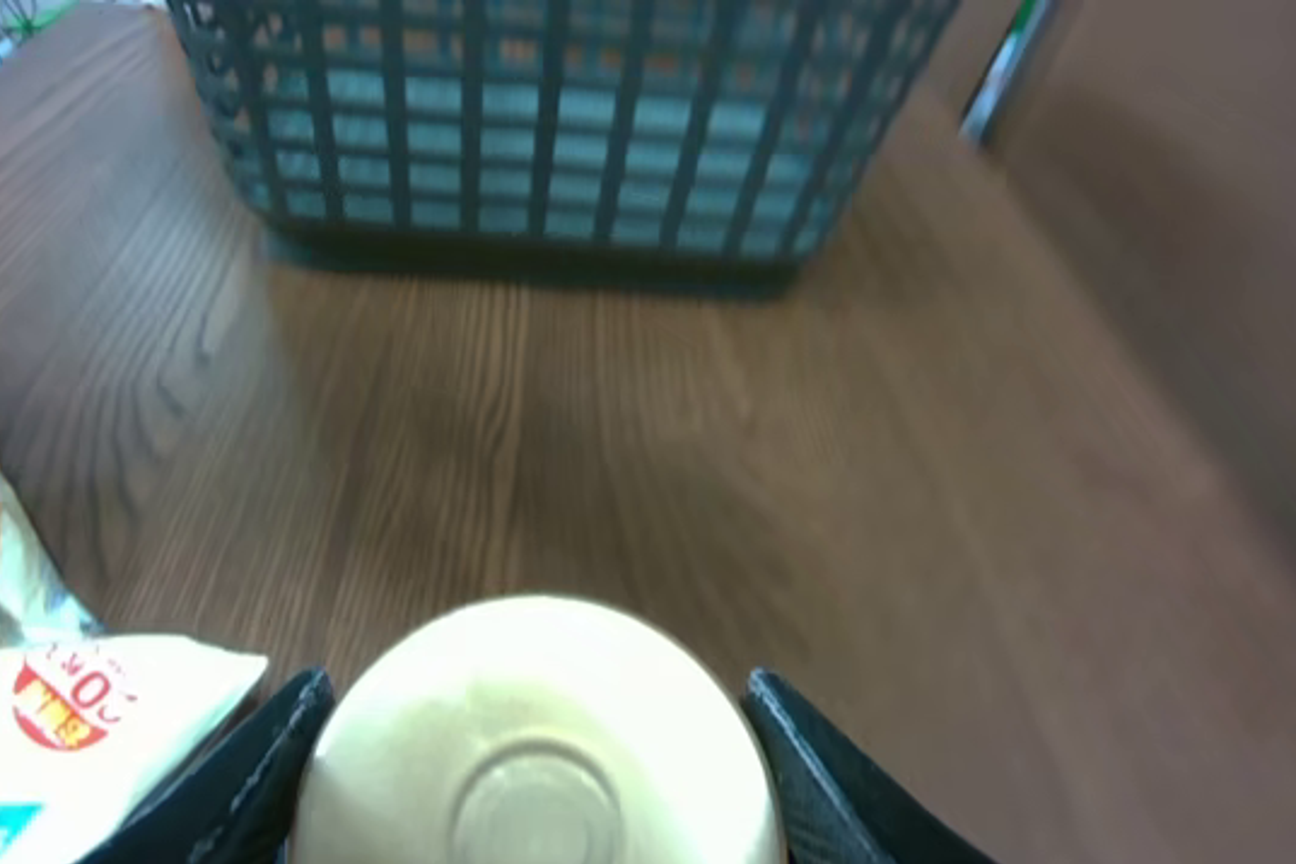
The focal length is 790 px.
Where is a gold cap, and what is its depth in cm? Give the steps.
Location: (534, 744)
Edges: (324, 732), (749, 732)
Size in the image = 749 - 324 = 425 px
Real size ≈ 4.4 cm
Distance = focal length × real size / size in the image = 790 × 4.4 / 425 = 8.2 cm
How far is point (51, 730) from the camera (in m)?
0.222
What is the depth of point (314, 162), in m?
0.404
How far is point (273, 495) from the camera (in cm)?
35.1
